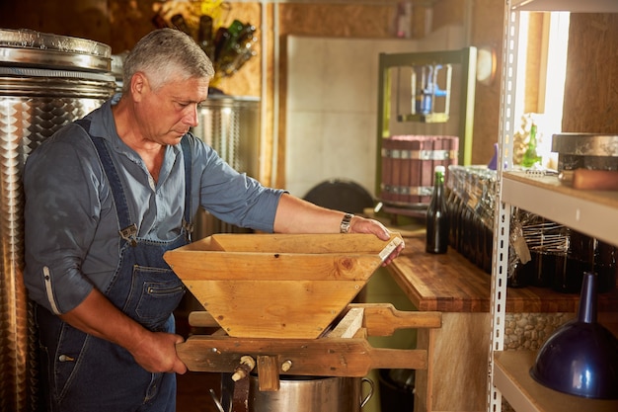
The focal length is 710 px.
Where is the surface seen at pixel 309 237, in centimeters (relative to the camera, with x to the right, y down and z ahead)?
(0, 9, 212)

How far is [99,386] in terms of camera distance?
212 cm

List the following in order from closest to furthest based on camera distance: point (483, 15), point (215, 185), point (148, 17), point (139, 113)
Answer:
point (139, 113) < point (215, 185) < point (483, 15) < point (148, 17)

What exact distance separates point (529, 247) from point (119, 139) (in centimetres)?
132

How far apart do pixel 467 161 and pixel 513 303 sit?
167cm

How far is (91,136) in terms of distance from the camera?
2031 mm

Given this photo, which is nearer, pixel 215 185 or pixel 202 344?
pixel 202 344

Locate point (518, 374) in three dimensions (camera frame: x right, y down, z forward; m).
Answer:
(0.51, 0.41, 1.72)

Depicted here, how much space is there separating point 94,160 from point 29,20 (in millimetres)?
3354

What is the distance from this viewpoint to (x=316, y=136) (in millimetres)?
6434

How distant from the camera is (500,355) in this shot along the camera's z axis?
73.9 inches

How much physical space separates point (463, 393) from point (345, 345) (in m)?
0.78

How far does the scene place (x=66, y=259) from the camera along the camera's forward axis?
6.16 feet

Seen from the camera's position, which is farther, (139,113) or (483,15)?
(483,15)

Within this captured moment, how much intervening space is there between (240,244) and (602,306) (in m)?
1.07

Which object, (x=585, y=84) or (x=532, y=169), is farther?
(x=585, y=84)

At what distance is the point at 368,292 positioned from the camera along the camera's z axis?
3521 millimetres

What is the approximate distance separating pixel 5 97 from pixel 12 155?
18cm

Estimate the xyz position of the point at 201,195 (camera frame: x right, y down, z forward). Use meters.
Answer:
(-0.37, -0.04, 2.44)

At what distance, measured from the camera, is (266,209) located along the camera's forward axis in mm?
2422

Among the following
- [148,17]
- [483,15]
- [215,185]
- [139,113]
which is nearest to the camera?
[139,113]

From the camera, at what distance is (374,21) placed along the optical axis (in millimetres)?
6406

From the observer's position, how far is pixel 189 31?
5.62m
